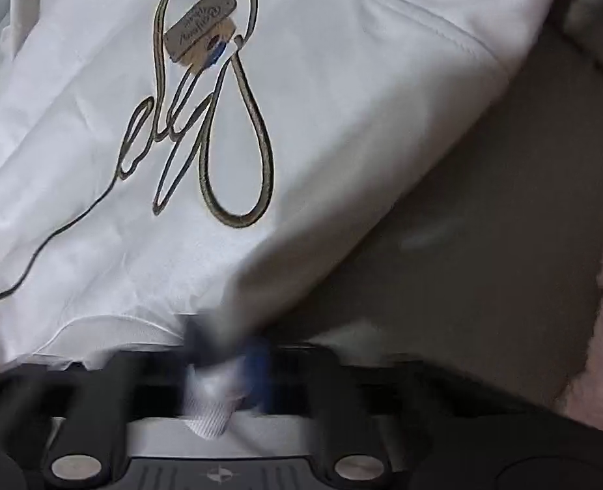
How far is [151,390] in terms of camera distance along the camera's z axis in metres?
0.086

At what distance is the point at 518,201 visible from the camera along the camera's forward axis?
5.70 inches

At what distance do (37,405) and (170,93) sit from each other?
0.193 meters

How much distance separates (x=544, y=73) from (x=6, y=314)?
0.321 metres

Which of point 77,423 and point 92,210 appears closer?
point 77,423

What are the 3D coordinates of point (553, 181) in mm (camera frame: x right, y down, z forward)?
(81, -18, 140)

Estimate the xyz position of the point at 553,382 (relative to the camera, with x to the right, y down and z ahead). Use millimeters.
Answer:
(78, 42, 130)

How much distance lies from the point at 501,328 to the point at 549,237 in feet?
0.103

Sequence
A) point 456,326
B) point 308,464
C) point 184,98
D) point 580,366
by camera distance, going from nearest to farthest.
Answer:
1. point 308,464
2. point 580,366
3. point 456,326
4. point 184,98

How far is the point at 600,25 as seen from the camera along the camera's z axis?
14.4cm

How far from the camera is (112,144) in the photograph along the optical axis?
0.838 ft

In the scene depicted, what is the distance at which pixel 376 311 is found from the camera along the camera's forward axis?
163 millimetres

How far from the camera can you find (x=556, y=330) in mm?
132

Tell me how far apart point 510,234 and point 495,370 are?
0.137 ft

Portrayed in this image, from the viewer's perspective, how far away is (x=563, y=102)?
0.470ft

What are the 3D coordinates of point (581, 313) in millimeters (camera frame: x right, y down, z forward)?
(86, 22, 129)

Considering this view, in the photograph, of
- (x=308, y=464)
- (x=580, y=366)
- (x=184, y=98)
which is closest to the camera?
(x=308, y=464)

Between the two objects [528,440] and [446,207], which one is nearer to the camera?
[528,440]

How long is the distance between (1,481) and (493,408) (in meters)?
0.076

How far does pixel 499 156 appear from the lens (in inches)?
5.94

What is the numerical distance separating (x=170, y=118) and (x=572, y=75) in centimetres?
17.8

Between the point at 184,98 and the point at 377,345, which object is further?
the point at 184,98

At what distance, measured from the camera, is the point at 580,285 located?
0.130m
